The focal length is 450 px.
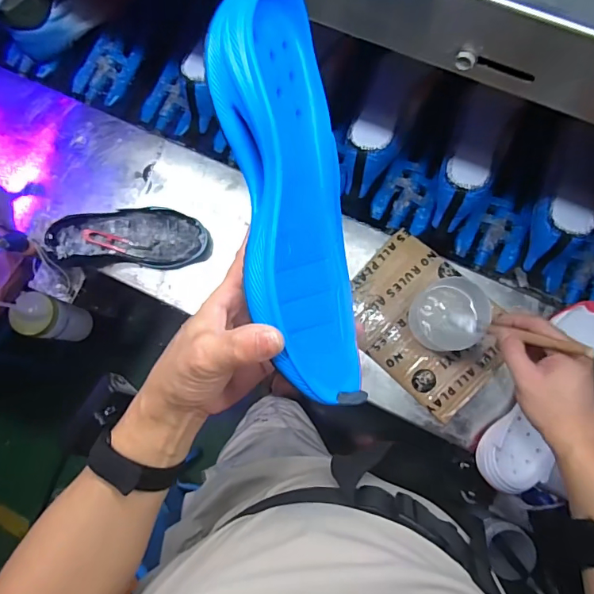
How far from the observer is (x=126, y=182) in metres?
0.739

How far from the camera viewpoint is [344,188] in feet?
2.371

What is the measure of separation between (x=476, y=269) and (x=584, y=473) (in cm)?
37.7

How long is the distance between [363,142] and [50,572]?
0.603 metres

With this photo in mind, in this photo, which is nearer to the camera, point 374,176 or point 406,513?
point 406,513

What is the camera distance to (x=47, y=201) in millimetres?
753

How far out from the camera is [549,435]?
1.402ft

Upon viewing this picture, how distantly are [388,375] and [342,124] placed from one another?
1.269ft

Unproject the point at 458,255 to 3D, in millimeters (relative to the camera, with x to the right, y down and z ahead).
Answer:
(254, -64, 727)

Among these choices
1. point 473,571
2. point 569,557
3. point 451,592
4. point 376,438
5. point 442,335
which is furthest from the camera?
point 376,438

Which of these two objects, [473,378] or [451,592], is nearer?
[451,592]

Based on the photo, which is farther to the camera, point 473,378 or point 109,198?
point 109,198

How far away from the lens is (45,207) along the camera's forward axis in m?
0.751

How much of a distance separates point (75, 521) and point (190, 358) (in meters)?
0.169

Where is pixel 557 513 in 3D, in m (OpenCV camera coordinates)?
(0.248, 0.207, 0.434)

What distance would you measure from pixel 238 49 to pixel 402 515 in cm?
35.1

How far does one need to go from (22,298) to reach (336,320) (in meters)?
0.645

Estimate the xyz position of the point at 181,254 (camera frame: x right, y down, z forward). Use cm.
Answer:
(-18.1, -6.6, 70.0)

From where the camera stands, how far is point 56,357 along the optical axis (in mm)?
1346

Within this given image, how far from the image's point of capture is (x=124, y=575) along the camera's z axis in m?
0.346

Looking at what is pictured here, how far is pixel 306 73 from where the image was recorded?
0.332 metres

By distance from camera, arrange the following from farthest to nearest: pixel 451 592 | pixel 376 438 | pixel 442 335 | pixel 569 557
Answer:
pixel 376 438
pixel 442 335
pixel 569 557
pixel 451 592

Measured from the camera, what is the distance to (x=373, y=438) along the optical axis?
1.407 metres
